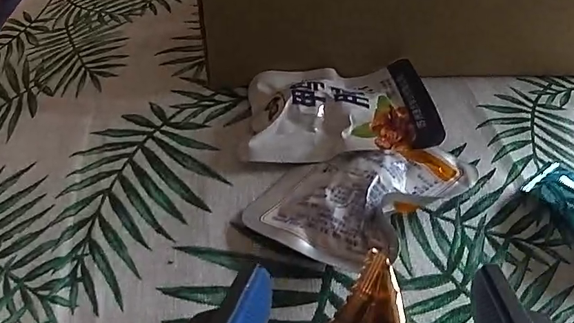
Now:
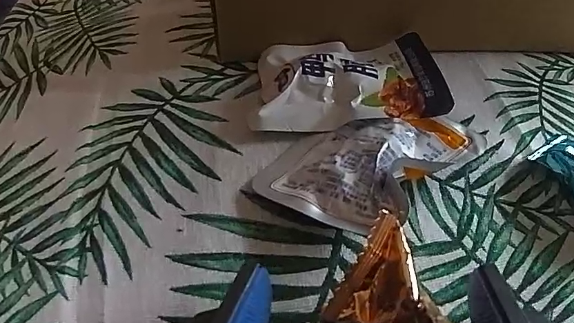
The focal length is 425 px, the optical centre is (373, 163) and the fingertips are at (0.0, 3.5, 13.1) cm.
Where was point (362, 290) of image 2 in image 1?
out of view
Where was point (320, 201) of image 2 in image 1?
[310, 236]
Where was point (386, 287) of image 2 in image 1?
out of view
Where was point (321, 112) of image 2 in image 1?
[311, 142]
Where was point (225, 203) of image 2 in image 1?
[215, 235]
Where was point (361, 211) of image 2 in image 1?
[350, 247]
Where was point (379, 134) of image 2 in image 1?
[369, 167]
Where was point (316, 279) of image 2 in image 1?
[306, 313]
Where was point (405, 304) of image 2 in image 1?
out of view
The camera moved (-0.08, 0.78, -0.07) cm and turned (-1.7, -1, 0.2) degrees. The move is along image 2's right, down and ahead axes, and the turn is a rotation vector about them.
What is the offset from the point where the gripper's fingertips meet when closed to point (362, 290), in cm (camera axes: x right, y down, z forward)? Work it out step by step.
In image 1: out of view, so can't triangulate
Depth by eye ~ 11.7 cm
Right of the camera = (x - centre x) * depth / focal length = (362 - 373) * 11.7 / 425 = -0.3 cm
Down from the camera = (y - centre y) * depth / focal length = (290 - 163) * 11.7 / 425 = 3.5 cm
From the fingertips = (right, down, depth) - fingertips = (-0.3, 3.5, 11.7) - (0.0, 3.5, 13.1) = (-0.3, 0.0, -1.4) cm
Would closing now pinch that exact spot? yes
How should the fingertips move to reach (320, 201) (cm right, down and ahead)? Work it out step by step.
In image 1: (310, 236)
Lens distortion: small
With the camera's turn undone = (310, 236) rotated by (1.7, 1, -0.2) degrees = (318, 223)
Shift in y = 223 - 201 = 22 px
Pixels from centre = 223 - 163 = 60 px
Depth = (focal length * move down - pixels from centre * move ahead) / shift = (425 * 0.78 - 60 * (-0.07)) / 22 = (331.5 - (-4.2)) / 22 = 335.7 / 22 = 15.3 cm
Right of the camera = (x - centre x) * depth / focal length = (320 - 373) * 15.3 / 425 = -1.9 cm
Down from the camera = (y - centre y) * depth / focal length = (201 - 163) * 15.3 / 425 = 1.4 cm
From the fingertips = (right, down, depth) - fingertips = (-1.9, 1.4, 15.3) - (0.0, 3.5, 13.1) = (-1.9, -2.1, 2.2) cm
Would closing now pinch that exact spot? no
